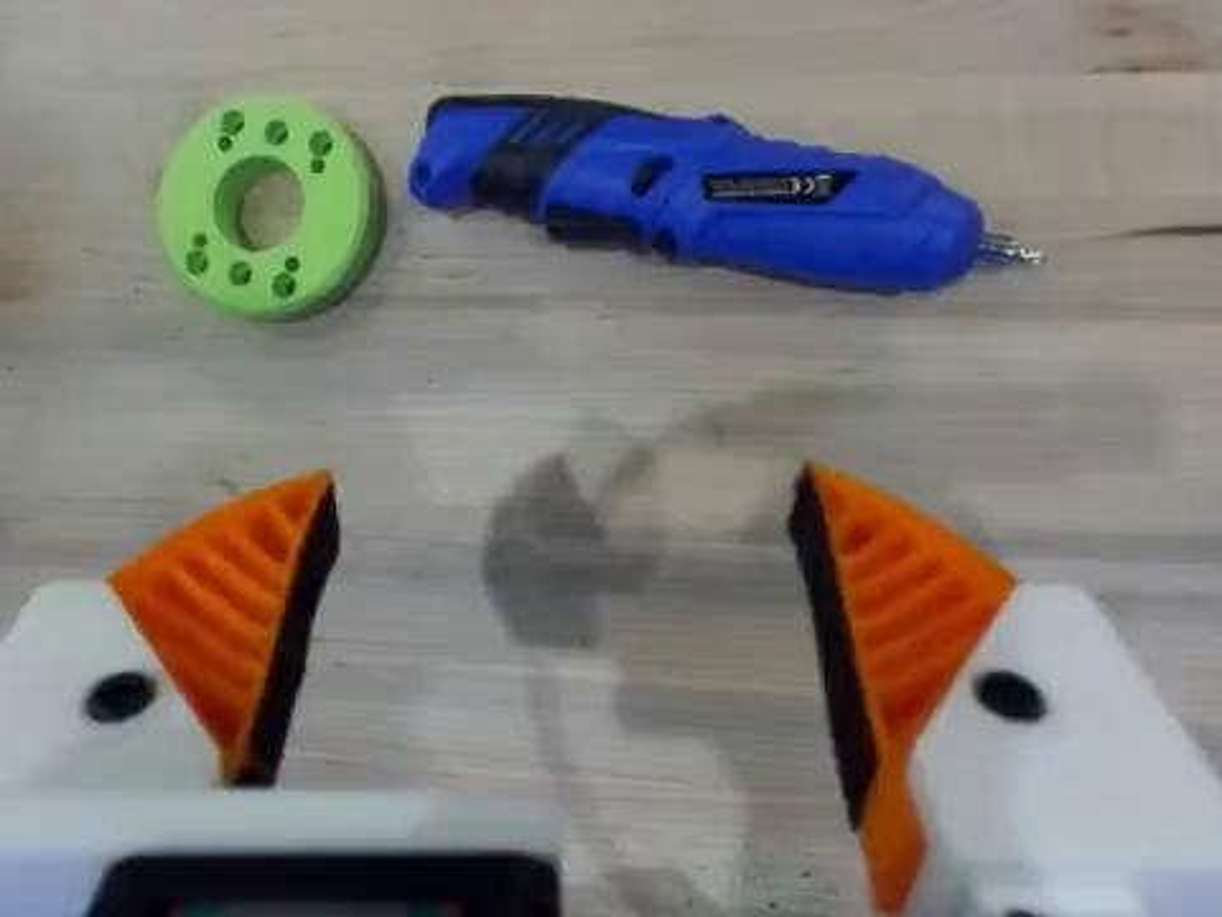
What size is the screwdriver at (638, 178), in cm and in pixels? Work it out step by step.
Physical span ~ 22.2 cm
Endpoints: (422, 144), (1018, 240)
Span in pixels = sqrt((1018 - 422)**2 + (240 - 144)**2) = 604 px
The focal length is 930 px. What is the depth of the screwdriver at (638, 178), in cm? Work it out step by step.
Distance = focal length * physical span / span in pixels = 930 * 22.2 / 604 = 34.2 cm
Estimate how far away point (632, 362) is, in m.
0.363
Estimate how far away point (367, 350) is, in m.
0.379
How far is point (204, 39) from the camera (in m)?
0.390
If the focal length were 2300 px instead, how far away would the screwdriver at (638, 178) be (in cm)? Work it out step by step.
Distance = focal length * physical span / span in pixels = 2300 * 22.2 / 604 = 84.5 cm
